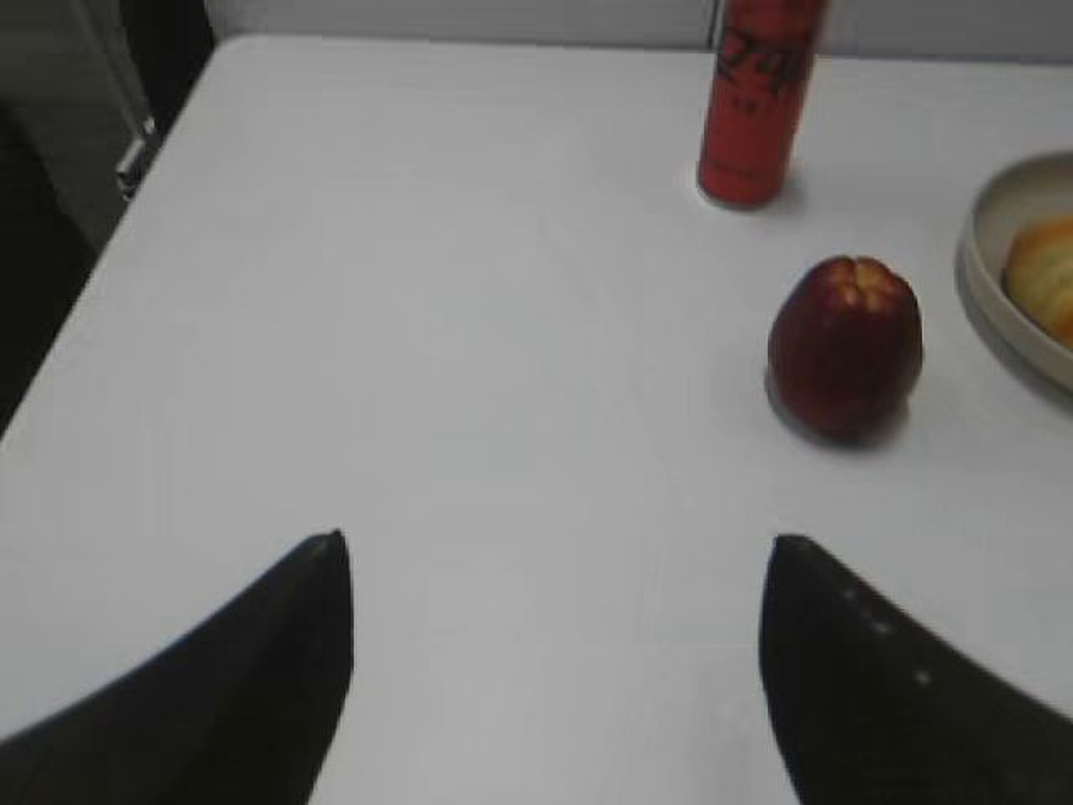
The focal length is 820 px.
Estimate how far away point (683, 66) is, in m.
0.65
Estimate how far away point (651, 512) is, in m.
0.40
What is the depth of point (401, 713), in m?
0.34
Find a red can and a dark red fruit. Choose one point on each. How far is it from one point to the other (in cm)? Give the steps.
Red can: pixel (758, 101), depth ≈ 47.8 cm
Dark red fruit: pixel (845, 347), depth ≈ 39.0 cm
Offset in the image plane ≈ 14.7 cm
Depth offset = 47.8 - 39.0 = 8.8 cm
Total distance = √(offset in the image plane² + depth offset²) = √(14.7² + 8.8²) = 17.1 cm
